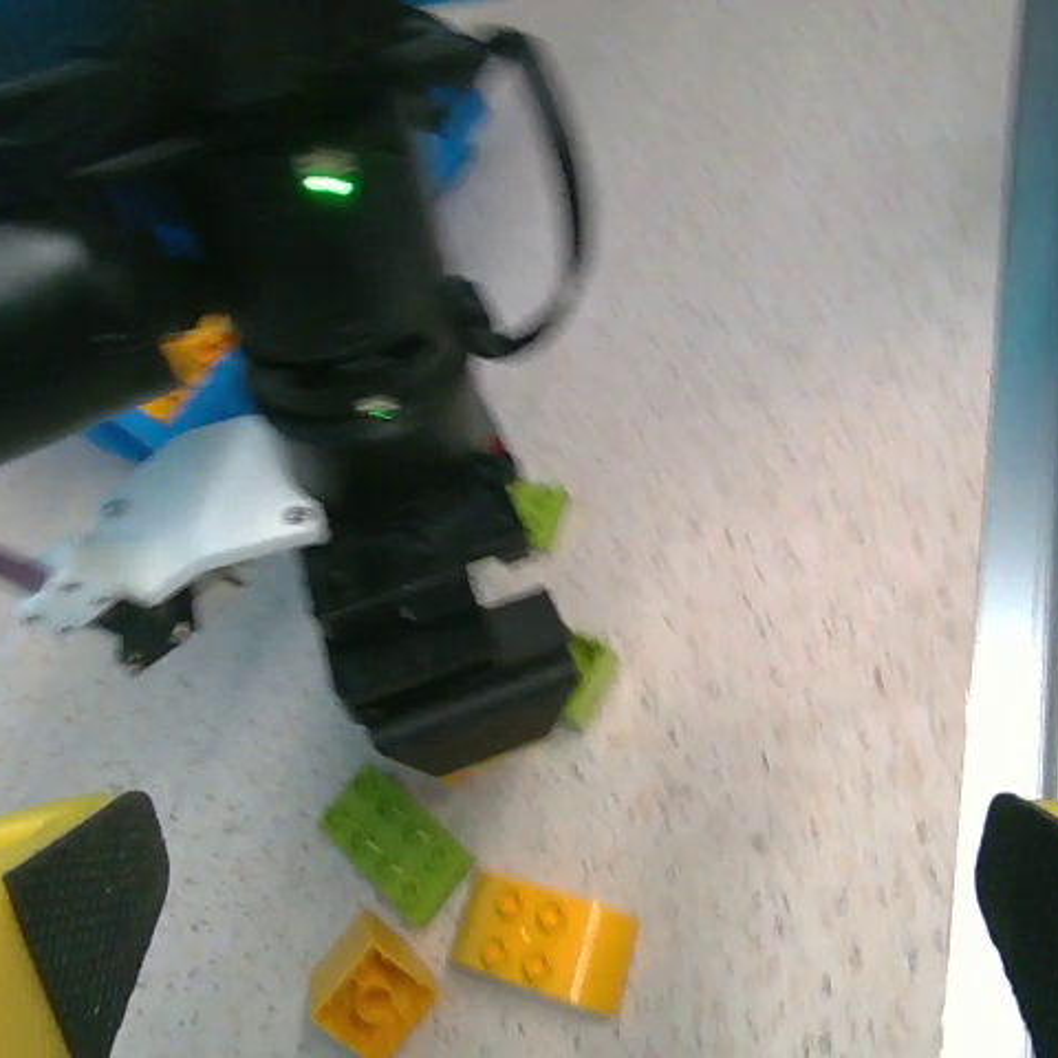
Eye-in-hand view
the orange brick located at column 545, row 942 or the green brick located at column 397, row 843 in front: orange brick
